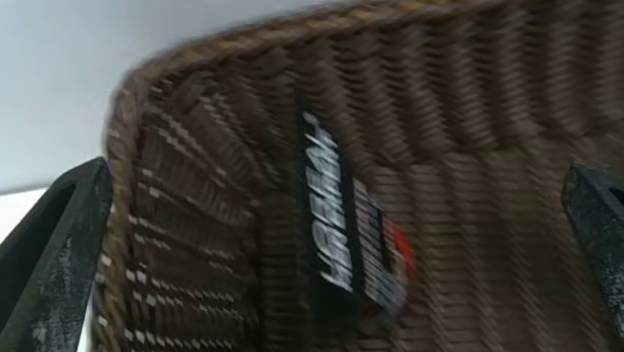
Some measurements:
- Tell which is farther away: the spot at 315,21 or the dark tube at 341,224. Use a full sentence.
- Between the spot at 315,21 and the dark tube at 341,224, the more distant from the lens is the spot at 315,21.
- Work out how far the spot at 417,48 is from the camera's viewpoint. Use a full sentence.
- The distance from the camera to the spot at 417,48 is 26.3 cm.
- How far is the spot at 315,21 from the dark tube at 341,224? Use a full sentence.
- The 3D distance between the spot at 315,21 and the dark tube at 341,224 comes to 9.5 cm.
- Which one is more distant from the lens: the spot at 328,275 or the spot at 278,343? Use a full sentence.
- Of the spot at 328,275 and the spot at 278,343, the one with the larger depth is the spot at 278,343.
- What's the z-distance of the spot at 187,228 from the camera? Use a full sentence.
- The spot at 187,228 lies at roughly 28.3 cm from the camera.
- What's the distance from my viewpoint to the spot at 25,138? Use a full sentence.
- From the viewpoint of this photo, the spot at 25,138 is 35.2 cm away.
